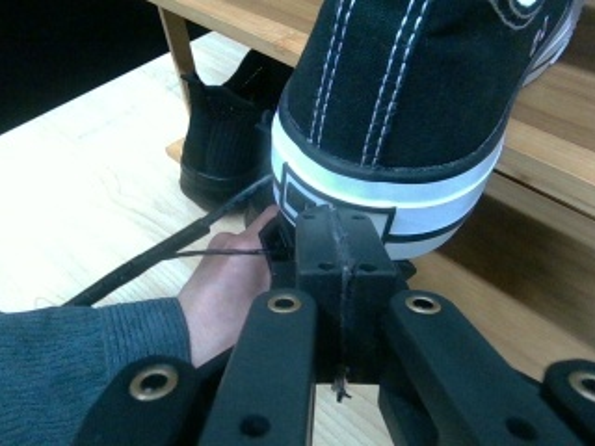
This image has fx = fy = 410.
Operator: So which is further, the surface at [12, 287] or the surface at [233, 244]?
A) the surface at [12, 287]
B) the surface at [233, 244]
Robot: A
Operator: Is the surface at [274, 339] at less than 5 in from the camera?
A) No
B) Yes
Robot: B
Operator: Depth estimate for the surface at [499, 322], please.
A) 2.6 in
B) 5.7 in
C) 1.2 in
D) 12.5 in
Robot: D
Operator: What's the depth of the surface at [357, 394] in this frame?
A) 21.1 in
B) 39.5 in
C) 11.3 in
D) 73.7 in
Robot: C
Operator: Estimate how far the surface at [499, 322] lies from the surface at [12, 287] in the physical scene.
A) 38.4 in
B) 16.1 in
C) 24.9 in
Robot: B
